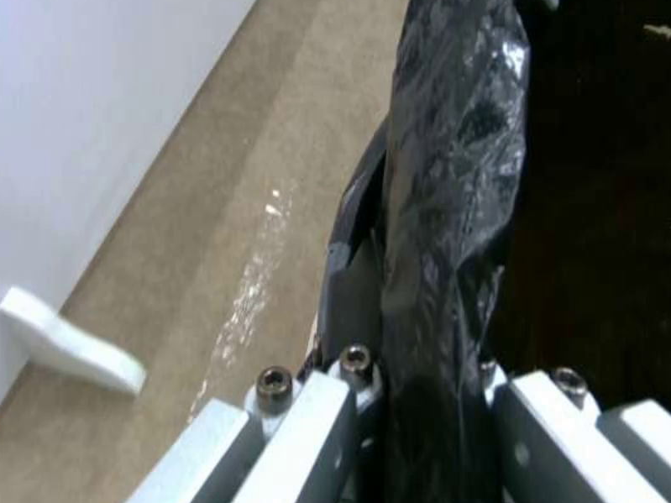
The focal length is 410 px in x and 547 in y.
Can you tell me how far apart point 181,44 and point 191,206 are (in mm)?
217

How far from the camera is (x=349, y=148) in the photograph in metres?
0.810

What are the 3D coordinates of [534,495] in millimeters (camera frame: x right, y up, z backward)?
(39, -36, -77)

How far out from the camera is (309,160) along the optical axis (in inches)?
30.64

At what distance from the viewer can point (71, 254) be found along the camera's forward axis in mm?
564

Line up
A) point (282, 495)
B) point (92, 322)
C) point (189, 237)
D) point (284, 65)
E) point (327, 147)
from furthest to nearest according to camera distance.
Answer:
point (284, 65) → point (327, 147) → point (189, 237) → point (92, 322) → point (282, 495)

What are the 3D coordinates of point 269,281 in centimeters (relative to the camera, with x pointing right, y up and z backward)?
(-10.2, -3.5, -64.2)

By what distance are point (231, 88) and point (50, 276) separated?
0.442 m

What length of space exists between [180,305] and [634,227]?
55.9 cm

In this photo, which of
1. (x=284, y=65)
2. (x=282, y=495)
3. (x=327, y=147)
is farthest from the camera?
(x=284, y=65)

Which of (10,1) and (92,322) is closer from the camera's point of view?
(10,1)

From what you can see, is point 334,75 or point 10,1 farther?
point 334,75

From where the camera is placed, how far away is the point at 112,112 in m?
0.591

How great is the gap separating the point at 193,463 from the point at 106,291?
61.3cm

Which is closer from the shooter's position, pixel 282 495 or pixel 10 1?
pixel 282 495

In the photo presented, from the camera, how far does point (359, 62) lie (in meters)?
0.949

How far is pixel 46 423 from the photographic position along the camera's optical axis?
512 millimetres

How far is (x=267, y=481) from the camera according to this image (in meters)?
0.067

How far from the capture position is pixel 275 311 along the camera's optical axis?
619 millimetres

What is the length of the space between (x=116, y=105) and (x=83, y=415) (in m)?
0.319

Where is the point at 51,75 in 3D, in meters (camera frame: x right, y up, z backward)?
(-0.324, 0.151, -0.483)

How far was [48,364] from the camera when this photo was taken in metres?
0.534

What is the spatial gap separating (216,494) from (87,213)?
23.82 inches
